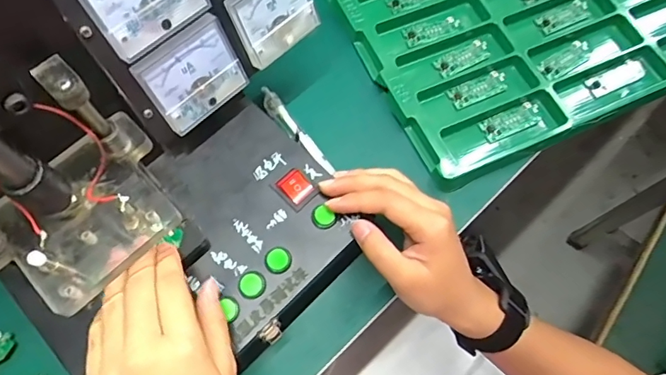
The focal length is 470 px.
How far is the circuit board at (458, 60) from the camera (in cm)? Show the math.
Opposite edges: (435, 68), (487, 43)
True size: about 5.5 cm
Size in the image = sqrt((487 - 435)^2 + (68 - 43)^2) = 58 px
Distance = focal length * true size / size in the image = 470 * 5.5 / 58 = 44.6 cm
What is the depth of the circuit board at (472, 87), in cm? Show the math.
Opposite edges: (450, 100), (506, 76)
True size: about 5.6 cm
Size in the image = sqrt((506 - 450)^2 + (100 - 76)^2) = 61 px
Distance = focal length * true size / size in the image = 470 * 5.6 / 61 = 43.1 cm
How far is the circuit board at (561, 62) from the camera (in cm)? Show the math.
Opposite edges: (541, 74), (588, 45)
True size: about 5.2 cm
Size in the image = sqrt((588 - 541)^2 + (74 - 45)^2) = 55 px
Distance = focal length * true size / size in the image = 470 * 5.2 / 55 = 44.4 cm
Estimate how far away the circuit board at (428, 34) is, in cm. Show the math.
Opposite edges: (404, 38), (461, 22)
True size: about 5.9 cm
Size in the image = sqrt((461 - 404)^2 + (38 - 22)^2) = 59 px
Distance = focal length * true size / size in the image = 470 * 5.9 / 59 = 47.0 cm
